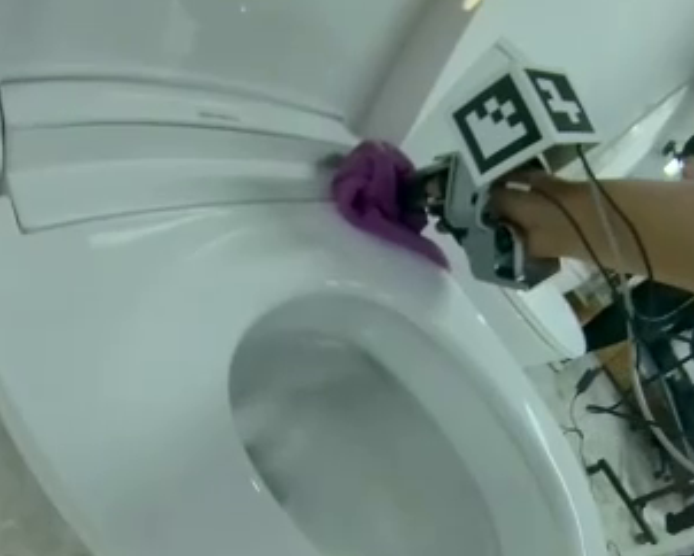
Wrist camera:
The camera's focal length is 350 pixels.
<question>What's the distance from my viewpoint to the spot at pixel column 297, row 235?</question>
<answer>In camera coordinates, the spot at pixel column 297, row 235 has a depth of 27.9 centimetres.</answer>
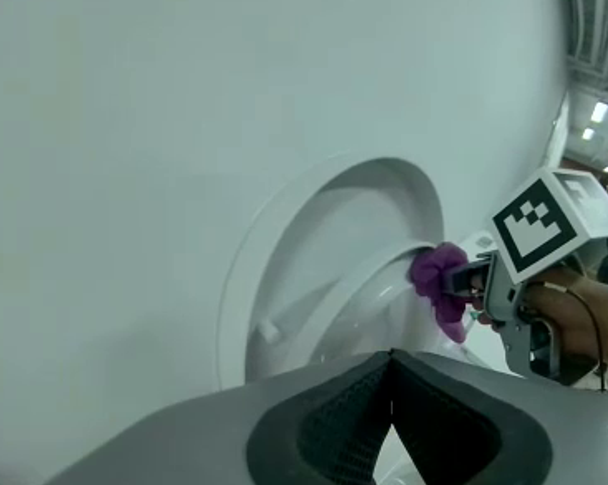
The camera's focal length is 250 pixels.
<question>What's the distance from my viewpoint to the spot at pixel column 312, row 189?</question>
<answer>In camera coordinates, the spot at pixel column 312, row 189 has a depth of 20.3 centimetres.</answer>
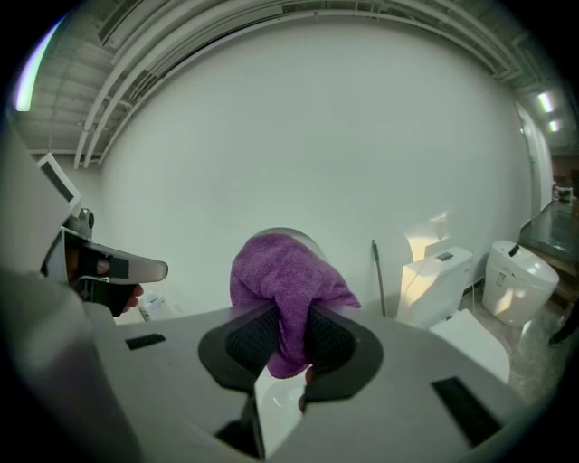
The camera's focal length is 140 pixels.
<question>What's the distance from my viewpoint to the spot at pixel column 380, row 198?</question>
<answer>In camera coordinates, the spot at pixel column 380, row 198 has a depth of 68.3 centimetres.</answer>
